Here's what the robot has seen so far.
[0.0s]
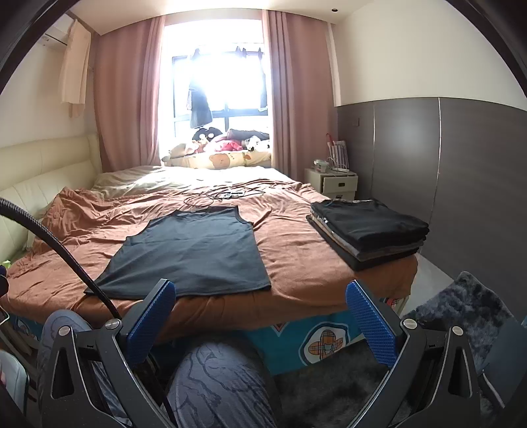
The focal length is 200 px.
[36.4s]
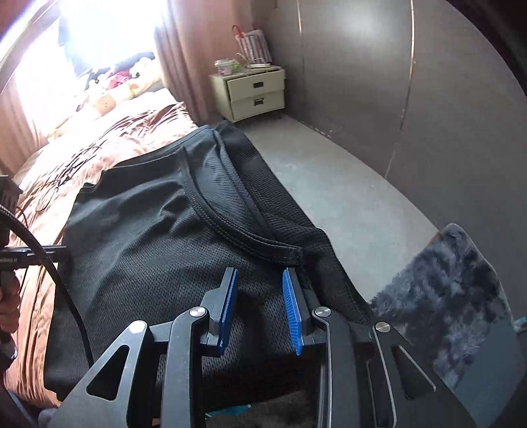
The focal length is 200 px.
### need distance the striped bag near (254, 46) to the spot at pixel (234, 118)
~71 cm

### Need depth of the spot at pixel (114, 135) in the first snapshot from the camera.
~144 cm

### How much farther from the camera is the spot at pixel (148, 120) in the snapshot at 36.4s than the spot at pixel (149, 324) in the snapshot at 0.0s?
56 cm

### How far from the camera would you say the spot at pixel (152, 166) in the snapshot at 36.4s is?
~23 cm

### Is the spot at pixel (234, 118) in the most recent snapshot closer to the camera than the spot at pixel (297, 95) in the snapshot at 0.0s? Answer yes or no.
yes

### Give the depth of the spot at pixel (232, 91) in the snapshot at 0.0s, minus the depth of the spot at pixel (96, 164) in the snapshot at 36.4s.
164 cm

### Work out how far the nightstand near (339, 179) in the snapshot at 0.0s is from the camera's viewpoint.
~178 cm

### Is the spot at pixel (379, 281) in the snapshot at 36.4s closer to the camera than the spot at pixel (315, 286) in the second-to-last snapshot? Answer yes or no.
no

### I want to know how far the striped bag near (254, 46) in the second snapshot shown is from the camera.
~125 cm

